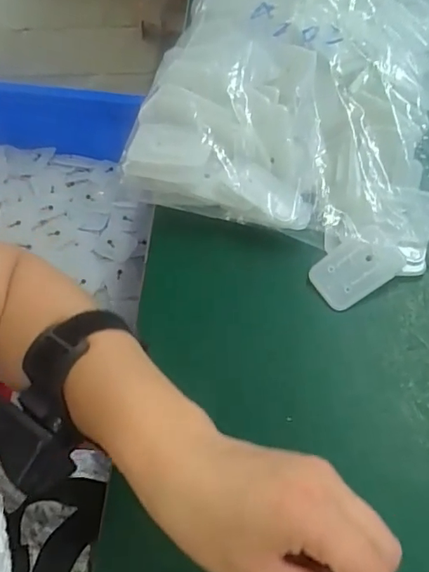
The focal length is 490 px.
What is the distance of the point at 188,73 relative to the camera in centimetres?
40.4

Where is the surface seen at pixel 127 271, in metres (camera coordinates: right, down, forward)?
(-0.121, -0.022, 0.693)

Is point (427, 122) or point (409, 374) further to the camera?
point (427, 122)

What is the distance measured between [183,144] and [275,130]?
0.08 meters

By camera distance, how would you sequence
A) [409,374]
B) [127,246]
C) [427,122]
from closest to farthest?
[409,374]
[427,122]
[127,246]

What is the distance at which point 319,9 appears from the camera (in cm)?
40.1

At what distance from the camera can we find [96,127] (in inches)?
28.48

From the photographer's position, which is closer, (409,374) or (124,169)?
(409,374)

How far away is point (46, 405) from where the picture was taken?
11.57 inches

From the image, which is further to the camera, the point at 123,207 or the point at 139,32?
the point at 139,32

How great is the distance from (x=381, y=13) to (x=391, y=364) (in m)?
0.31

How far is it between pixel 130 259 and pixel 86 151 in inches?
8.18

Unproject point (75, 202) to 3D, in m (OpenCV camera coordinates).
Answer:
(-0.210, -0.128, 0.751)

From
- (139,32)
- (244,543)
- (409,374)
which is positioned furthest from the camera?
(139,32)

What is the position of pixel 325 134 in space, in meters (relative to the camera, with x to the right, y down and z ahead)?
(0.095, -0.129, 0.398)

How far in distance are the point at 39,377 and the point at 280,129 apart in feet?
0.86

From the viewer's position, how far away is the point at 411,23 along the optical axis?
0.41 metres

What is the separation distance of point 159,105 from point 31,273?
18.4 cm

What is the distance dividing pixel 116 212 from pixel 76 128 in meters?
0.14

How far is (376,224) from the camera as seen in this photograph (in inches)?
14.65

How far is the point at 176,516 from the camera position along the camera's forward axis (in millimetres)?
227

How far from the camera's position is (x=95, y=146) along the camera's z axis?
0.76m

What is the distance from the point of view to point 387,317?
356 millimetres
